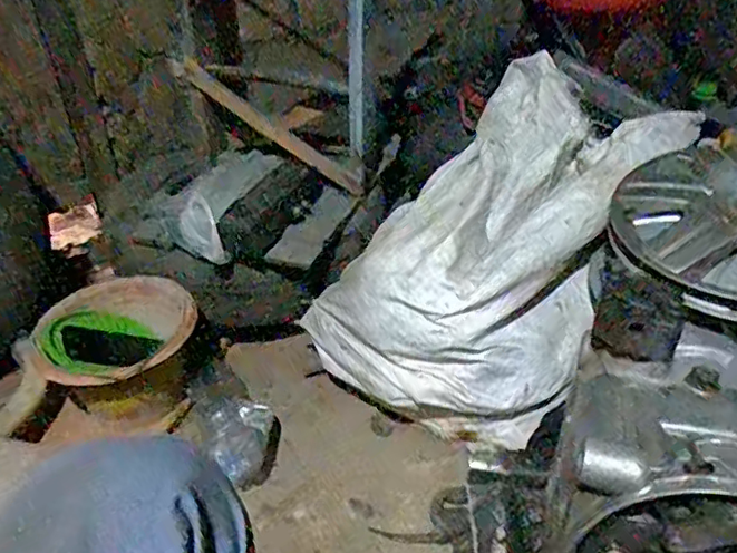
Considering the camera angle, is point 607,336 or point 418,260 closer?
point 607,336

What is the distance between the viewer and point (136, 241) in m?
1.033

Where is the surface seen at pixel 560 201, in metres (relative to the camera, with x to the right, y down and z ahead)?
(0.277, -0.109, 0.934)

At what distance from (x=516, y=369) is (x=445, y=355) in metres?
0.111

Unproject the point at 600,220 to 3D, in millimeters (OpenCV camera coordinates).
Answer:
(324, -79, 903)

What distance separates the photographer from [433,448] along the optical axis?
101.1 cm

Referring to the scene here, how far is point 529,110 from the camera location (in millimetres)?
1007

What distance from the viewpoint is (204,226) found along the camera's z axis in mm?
1029

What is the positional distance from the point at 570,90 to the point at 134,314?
791 millimetres

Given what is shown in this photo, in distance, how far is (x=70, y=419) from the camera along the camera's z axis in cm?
91.9

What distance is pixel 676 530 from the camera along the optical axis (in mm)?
296

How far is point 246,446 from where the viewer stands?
96.6cm

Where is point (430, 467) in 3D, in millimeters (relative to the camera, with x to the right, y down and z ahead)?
(95, 292, 988)

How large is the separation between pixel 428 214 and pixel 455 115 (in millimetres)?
257

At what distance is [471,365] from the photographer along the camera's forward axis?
0.922 meters

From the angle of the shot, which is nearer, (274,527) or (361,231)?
(274,527)

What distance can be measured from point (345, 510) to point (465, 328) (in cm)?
31.1

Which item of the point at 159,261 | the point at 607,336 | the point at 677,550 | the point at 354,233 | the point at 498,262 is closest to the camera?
the point at 677,550

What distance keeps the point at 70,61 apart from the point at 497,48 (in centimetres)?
71.5

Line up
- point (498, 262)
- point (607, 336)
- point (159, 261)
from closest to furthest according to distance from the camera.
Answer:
point (607, 336) < point (498, 262) < point (159, 261)

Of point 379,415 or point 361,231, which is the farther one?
point 361,231

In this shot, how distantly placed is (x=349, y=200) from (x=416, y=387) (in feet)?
1.204

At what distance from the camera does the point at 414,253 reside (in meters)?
0.924
